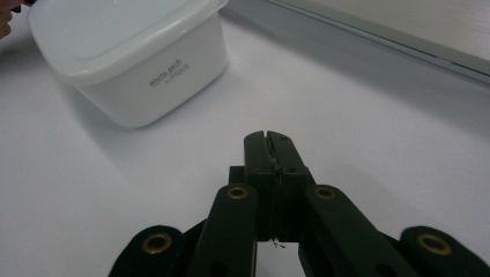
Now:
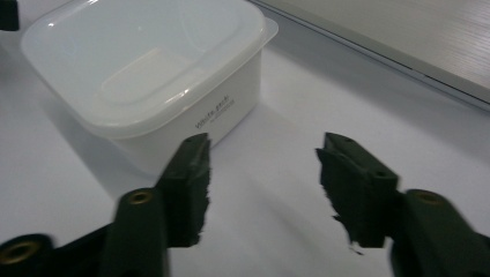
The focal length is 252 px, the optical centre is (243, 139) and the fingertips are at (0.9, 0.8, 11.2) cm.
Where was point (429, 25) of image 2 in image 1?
[453, 6]
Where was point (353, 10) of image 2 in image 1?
out of view
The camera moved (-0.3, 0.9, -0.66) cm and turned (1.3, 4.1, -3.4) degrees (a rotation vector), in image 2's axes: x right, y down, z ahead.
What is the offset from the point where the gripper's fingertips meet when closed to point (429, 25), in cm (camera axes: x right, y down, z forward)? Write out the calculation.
Match in image 1: (453, 6)
Lens distortion: small
Without the rotation = (453, 6) rotated by (-1.3, -4.1, 3.4) degrees = (429, 31)
Disparity in y = 31 - 25 = 6 px, too small to triangulate
Estimated depth: about 20.1 cm
Right of the camera: about 15.0 cm
Down from the camera: about -9.2 cm
Offset = (right, down, depth) - fingertips = (15.0, -9.2, 20.1) - (0.9, 0.8, 11.2) = (14.1, -10.0, 8.9) cm
If I closed now, would that point be between the fingertips? no
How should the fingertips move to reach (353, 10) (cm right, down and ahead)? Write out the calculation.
Match in image 1: out of view, so can't triangulate
Estimated depth: about 21.9 cm
Right of the camera = (x - centre x) * depth / focal length = (353 - 243) * 21.9 / 252 = 9.6 cm
Down from the camera = (y - centre y) * depth / focal length = (10 - 139) * 21.9 / 252 = -11.2 cm
Offset = (right, down, depth) - fingertips = (9.6, -11.2, 21.9) - (0.9, 0.8, 11.2) = (8.7, -12.0, 10.7) cm
If I closed now, would that point be between the fingertips? no
